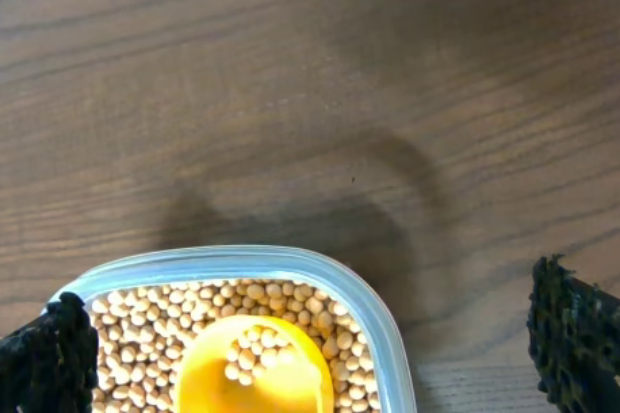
(1) To aim at the scoop near (252, 366), where should the TCP go, across and up or down, in cm?
Solution: It needs 1.9 cm left and 8.6 cm down.
(2) Question for the scene: gripper goes 15 cm ahead in its facing direction — is the scoop near (252, 366) still beyond it? True or false?
Solution: false
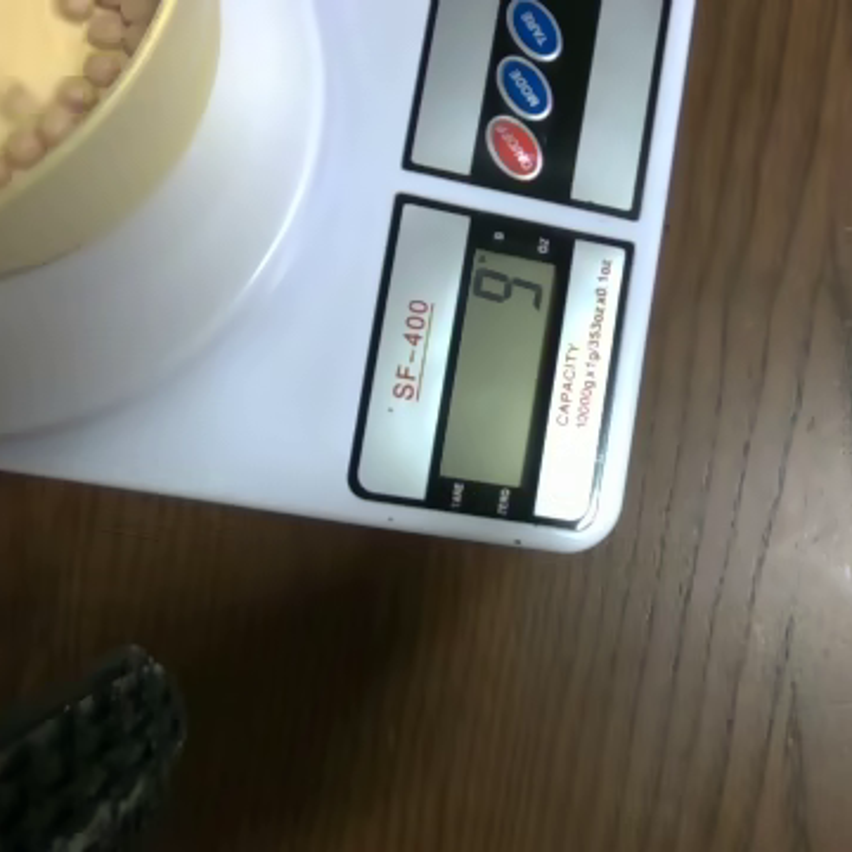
(3) To aim at the display near (505, 356), where should the TCP go, across and up or down, in cm?
Solution: It needs 0.8 cm left and 1.0 cm up.
(4) Question for the scene: gripper goes 20 cm ahead in its facing direction — is the scale near (209, 308) still beyond it? True or false?
Solution: false
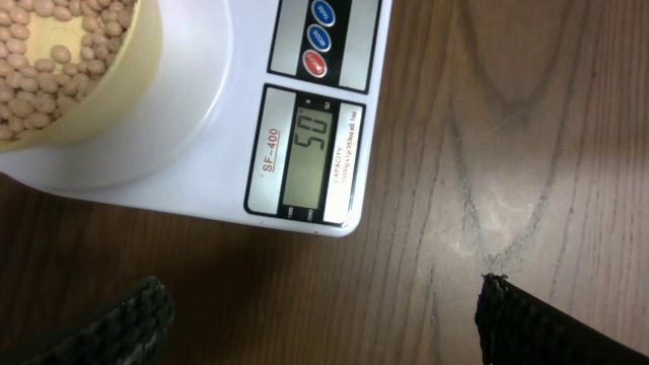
(5) To aim at the scale near (193, 121), where should the TCP go, across and up or down, in cm?
Solution: It needs 6.1 cm left and 3.1 cm up.
(6) Question for the scene: gripper goes 2.8 cm ahead in its facing direction — is the bowl near (133, 61) still beyond it? True or false?
Solution: true
